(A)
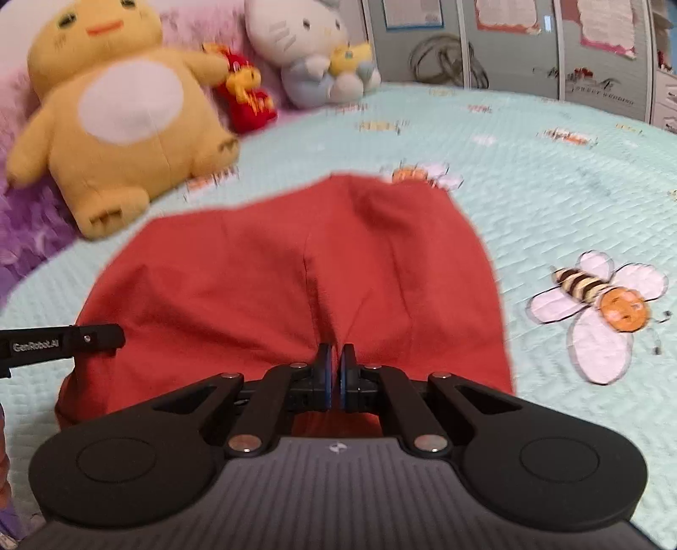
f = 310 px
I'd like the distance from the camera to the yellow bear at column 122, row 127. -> about 43.5 centimeters
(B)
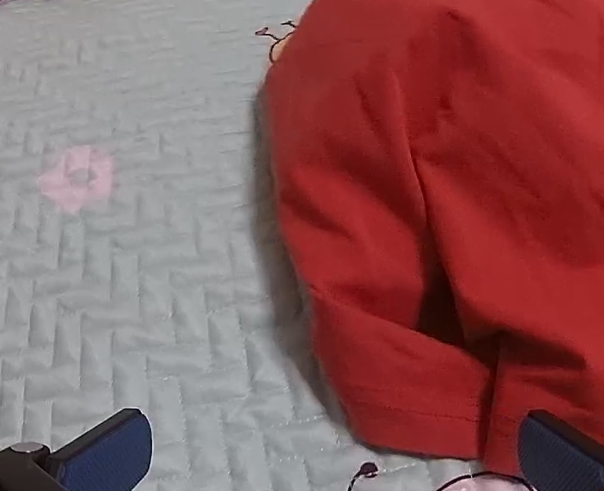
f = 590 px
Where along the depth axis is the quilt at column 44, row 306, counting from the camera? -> about 27.5 centimeters
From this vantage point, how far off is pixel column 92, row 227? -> about 30.5 centimeters
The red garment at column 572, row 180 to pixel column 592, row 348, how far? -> about 7.5 centimeters
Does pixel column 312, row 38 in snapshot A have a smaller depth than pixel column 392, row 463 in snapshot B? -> nope
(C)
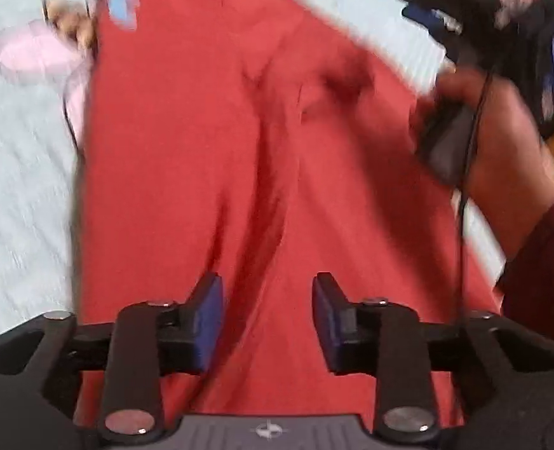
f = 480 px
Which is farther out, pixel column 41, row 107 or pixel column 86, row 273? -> pixel column 41, row 107
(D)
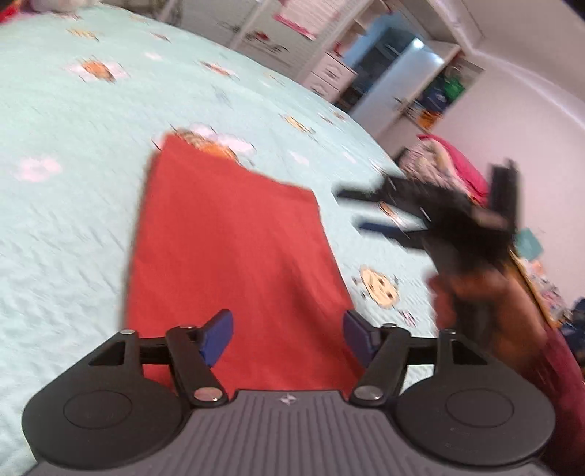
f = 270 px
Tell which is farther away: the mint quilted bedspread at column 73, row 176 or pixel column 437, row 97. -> pixel column 437, row 97
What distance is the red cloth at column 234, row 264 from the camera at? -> about 25.1 centimeters
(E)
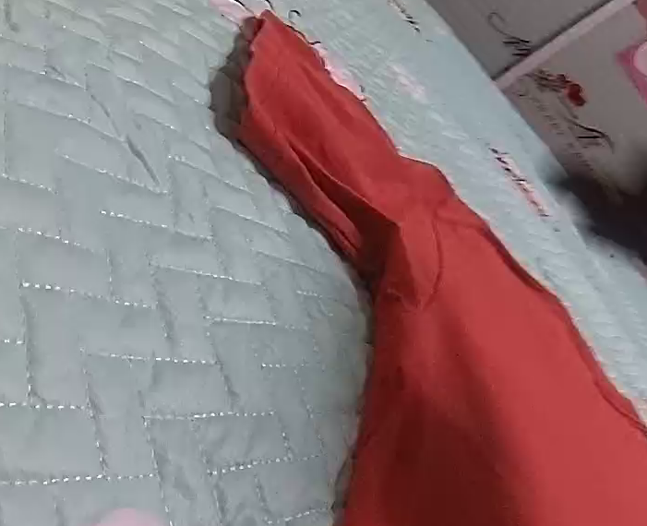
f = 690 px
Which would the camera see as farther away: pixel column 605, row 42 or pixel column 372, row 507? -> pixel column 605, row 42
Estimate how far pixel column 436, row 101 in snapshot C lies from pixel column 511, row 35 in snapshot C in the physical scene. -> about 7.7 centimeters
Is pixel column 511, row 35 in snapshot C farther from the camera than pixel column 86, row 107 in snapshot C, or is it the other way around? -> pixel column 511, row 35 in snapshot C
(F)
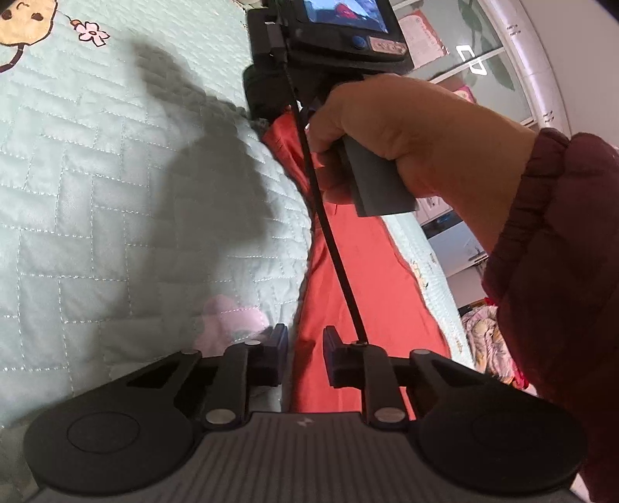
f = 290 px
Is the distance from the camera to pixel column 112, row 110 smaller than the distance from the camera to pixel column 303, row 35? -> yep
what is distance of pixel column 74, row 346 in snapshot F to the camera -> about 6.2 centimeters
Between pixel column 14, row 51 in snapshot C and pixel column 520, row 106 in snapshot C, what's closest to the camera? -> pixel column 14, row 51 in snapshot C
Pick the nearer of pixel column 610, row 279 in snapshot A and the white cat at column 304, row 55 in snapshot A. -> pixel column 610, row 279 in snapshot A
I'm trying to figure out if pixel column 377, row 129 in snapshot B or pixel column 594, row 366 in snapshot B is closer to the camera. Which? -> pixel column 594, row 366 in snapshot B
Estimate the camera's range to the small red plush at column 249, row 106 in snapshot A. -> about 85.5 centimeters
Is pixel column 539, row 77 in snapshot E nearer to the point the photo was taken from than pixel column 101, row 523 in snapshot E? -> nope
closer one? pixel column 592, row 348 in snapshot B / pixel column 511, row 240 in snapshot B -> pixel column 592, row 348 in snapshot B
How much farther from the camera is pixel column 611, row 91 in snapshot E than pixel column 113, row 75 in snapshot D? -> 178.7 centimeters
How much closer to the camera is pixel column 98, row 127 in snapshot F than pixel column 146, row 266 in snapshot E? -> 7.5 centimeters
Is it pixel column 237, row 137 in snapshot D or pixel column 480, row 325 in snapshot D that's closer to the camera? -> pixel column 480, row 325 in snapshot D
